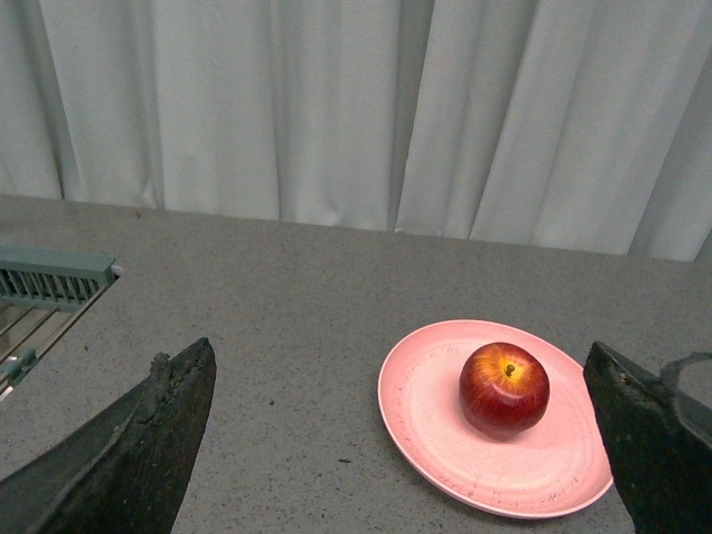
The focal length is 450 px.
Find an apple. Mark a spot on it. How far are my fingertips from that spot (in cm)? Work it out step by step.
Where the fingertips would meet: pixel (400, 354), depth ≈ 10.2 cm
Apple: pixel (503, 387), depth ≈ 38.4 cm
Ahead = object depth - fingertip depth = 38.4 - 10.2 = 28.2 cm
Right of the fingertips ≈ 11.8 cm
Down from the fingertips ≈ 8.0 cm
Straight-line distance = √(ahead² + right² + down²) = √(28.2² + 11.8² + 8.0²) = 31.6 cm
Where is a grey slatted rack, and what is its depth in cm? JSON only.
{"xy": [45, 279], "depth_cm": 64.2}
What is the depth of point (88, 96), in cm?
68.2
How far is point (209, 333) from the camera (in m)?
0.520
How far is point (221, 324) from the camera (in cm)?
53.5
